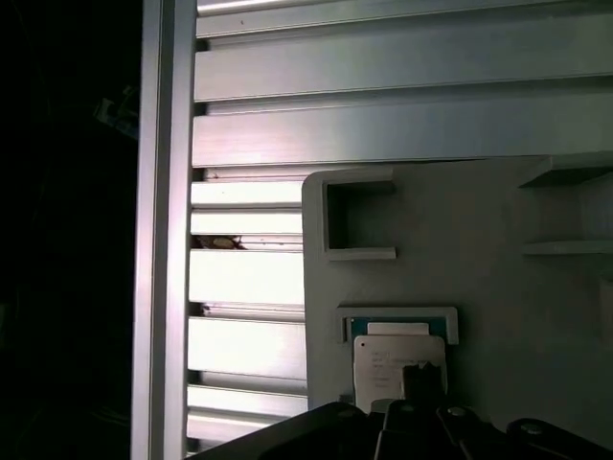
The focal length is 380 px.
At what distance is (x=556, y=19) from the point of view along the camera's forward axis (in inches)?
6.74

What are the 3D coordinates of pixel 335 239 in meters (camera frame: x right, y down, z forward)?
(0.014, 0.001, 0.171)

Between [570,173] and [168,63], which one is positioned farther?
[168,63]

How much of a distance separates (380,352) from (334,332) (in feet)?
0.084

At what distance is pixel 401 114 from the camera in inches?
7.51

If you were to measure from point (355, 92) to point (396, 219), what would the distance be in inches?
2.79

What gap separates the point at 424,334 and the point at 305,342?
0.065 m

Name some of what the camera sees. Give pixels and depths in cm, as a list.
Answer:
- cpu (388, 357): 17.0 cm

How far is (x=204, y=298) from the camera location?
0.718 feet

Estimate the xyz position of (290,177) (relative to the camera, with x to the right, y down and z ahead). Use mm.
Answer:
(-8, -33, 208)

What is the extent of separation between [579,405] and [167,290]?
0.698ft

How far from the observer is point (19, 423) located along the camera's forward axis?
1299 millimetres

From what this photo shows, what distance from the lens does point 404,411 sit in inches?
4.25

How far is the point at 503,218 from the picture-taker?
17.1 cm

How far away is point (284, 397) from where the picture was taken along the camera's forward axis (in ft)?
0.679

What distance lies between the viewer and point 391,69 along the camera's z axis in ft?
0.630

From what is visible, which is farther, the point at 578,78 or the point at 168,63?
the point at 168,63

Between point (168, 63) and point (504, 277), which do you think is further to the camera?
point (168, 63)
